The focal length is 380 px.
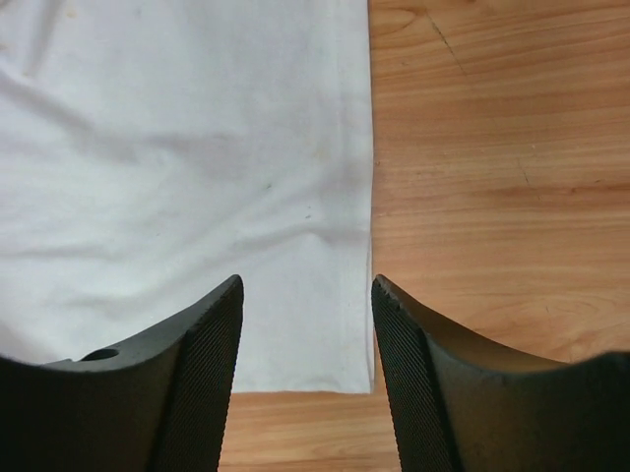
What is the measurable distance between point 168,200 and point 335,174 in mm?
106

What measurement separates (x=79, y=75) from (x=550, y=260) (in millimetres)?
310

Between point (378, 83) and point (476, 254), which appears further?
point (476, 254)

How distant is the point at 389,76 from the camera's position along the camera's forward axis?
0.218m

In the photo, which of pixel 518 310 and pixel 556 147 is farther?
pixel 518 310

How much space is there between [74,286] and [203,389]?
0.686ft

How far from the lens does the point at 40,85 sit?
8.91 inches

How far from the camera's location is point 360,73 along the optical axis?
0.713 feet

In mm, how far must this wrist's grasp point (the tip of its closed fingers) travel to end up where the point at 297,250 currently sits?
95

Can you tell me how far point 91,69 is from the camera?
8.78 inches

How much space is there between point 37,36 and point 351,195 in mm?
206

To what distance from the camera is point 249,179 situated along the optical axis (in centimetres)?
23.5

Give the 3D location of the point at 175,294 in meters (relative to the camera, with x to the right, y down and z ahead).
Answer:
(-0.090, 0.040, 0.254)

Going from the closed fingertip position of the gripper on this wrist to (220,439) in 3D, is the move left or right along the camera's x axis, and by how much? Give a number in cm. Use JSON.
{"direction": "left", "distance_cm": 2.6}

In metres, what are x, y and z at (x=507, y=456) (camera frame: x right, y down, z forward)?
(0.029, 0.033, 0.056)

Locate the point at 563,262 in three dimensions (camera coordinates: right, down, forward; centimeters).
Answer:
(16.0, 1.8, 23.9)

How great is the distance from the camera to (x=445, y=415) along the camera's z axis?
73 mm

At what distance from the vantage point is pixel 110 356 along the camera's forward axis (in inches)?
2.96

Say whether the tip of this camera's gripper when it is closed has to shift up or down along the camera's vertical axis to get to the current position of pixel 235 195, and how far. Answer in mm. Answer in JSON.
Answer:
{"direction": "up", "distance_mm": 45}

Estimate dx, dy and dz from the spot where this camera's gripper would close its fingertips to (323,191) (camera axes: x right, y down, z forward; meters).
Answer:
(0.009, -0.047, 0.085)

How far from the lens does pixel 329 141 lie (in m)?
0.227

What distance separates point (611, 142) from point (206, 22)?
0.245 m

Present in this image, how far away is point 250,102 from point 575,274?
0.753 feet

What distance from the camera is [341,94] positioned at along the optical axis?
22.1 centimetres

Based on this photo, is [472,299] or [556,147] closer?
[556,147]
